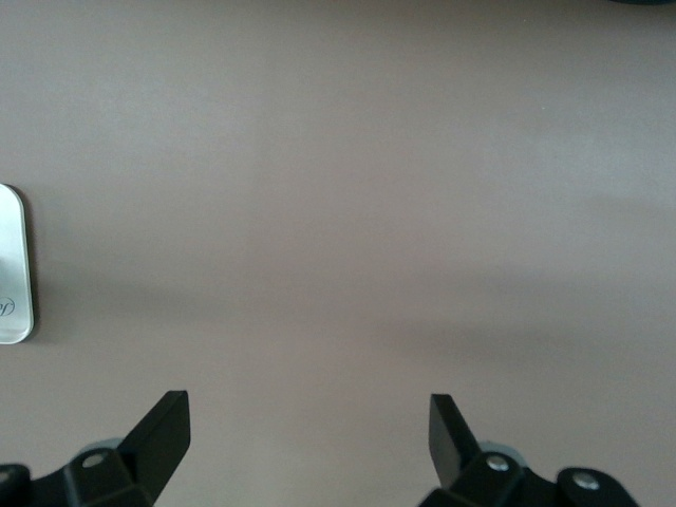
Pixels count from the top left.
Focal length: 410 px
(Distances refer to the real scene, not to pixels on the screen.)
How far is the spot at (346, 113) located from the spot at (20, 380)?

590 mm.

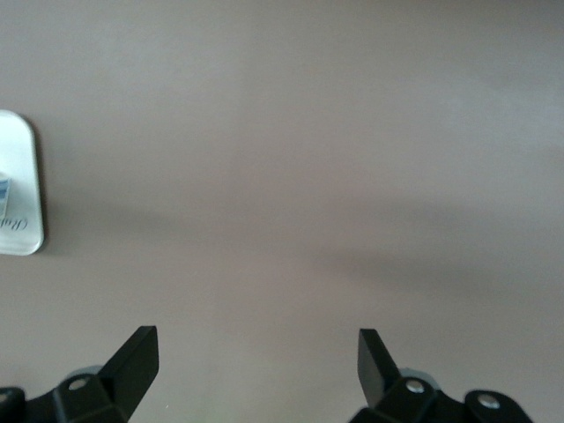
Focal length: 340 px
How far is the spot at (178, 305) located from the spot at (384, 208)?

367 mm.

